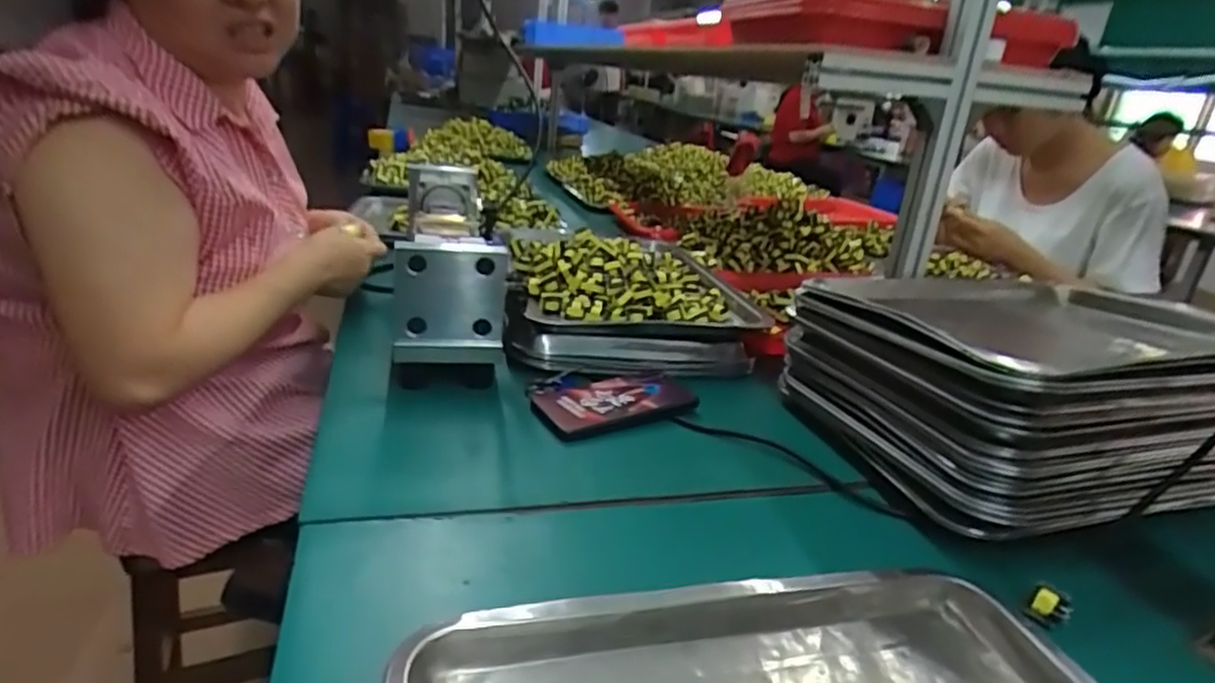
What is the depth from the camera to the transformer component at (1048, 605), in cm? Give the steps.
Edge pixels: (1029, 595), (1068, 618)
Physical size across the view ≈ 3.0 cm
Apparent size = √((1068 − 1029)² + (618 − 595)²) = 45 px
Focal length ≈ 680 px
Distance = focal length × physical size / apparent size = 680 × 3.0 / 45 = 45.3 cm
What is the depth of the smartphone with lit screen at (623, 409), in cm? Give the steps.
Edge pixels: (539, 419), (683, 385)
Physical size across the view ≈ 14.1 cm
Apparent size = √((683 − 539)² + (419 − 385)²) = 148 px
Distance = focal length × physical size / apparent size = 680 × 14.1 / 148 = 64.8 cm
